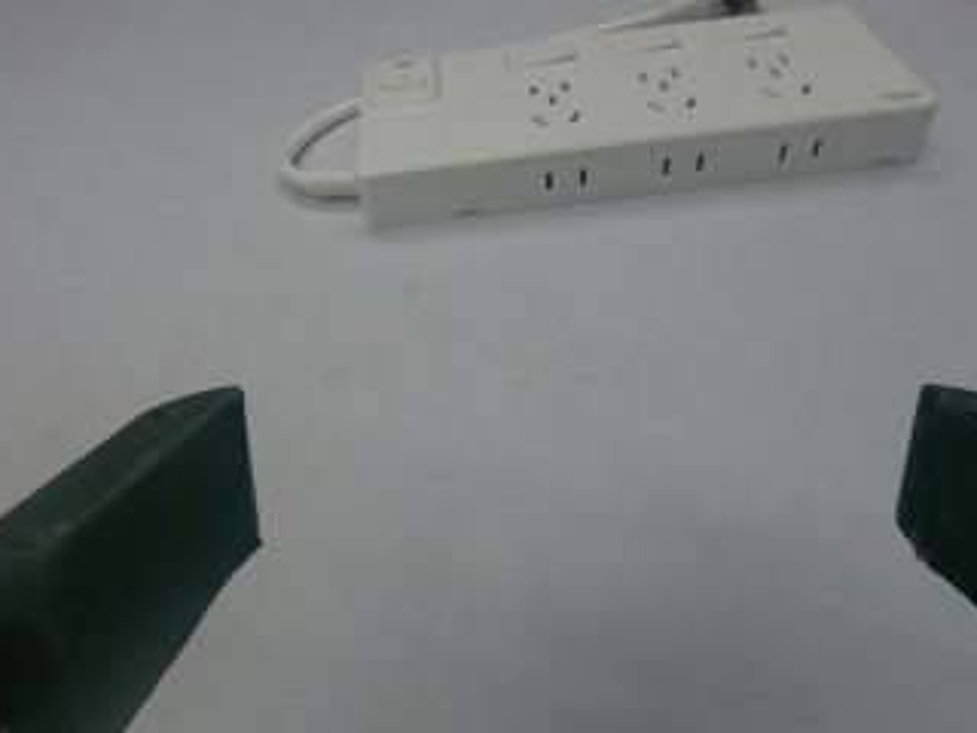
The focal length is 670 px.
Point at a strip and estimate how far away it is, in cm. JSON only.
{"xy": [645, 117], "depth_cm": 24.4}
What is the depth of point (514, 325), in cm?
21.4
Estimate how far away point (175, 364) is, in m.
0.215
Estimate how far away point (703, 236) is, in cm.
23.5
